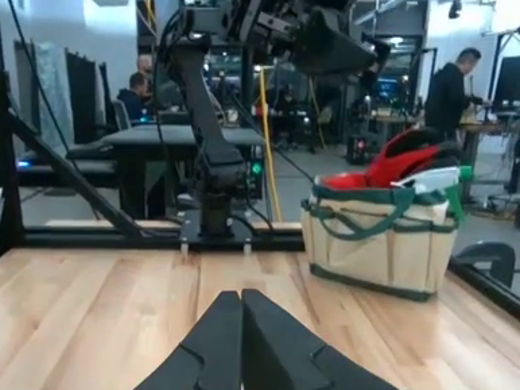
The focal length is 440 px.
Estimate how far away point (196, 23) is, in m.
0.702
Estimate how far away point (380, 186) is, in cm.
59.8
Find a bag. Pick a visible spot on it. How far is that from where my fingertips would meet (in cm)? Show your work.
Where the fingertips would meet: pixel (240, 307), depth: about 10.9 cm
Bag: pixel (380, 231), depth: about 55.4 cm
Forward = object depth - fingertip depth = 55.4 - 10.9 = 44.5 cm
Right of the fingertips: about 22.1 cm
Down from the fingertips: about -2.1 cm
Distance = sqrt(forward^2 + right^2 + down^2) = sqrt(44.5^2 + 22.1^2 + (-2.1)^2) = 49.7 cm
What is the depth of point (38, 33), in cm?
553.0
